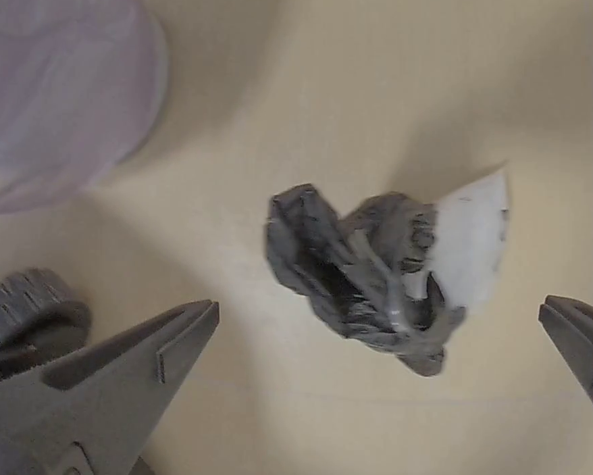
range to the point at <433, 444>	302 millimetres
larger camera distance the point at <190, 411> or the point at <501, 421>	the point at <190, 411>
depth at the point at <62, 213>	376 millimetres
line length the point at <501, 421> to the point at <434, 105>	292 millimetres
